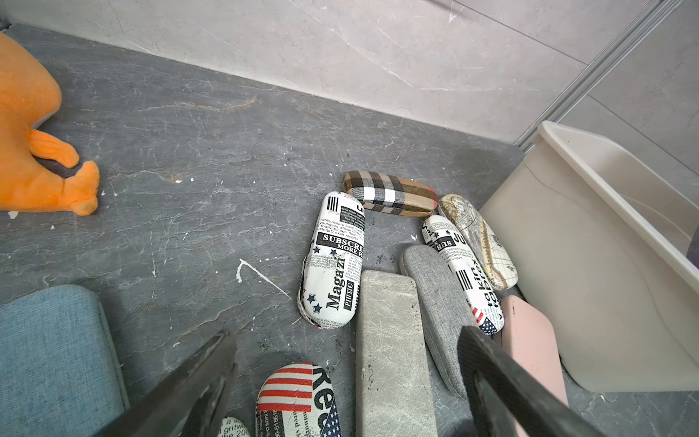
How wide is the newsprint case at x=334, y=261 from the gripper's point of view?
Roughly 6.3 centimeters
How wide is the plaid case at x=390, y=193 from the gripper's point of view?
Roughly 5.8 centimeters
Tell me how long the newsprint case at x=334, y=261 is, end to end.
Roughly 15.9 centimeters
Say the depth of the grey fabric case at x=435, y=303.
Roughly 27.4 centimeters
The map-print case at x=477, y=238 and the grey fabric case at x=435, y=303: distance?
Roughly 14.6 centimeters
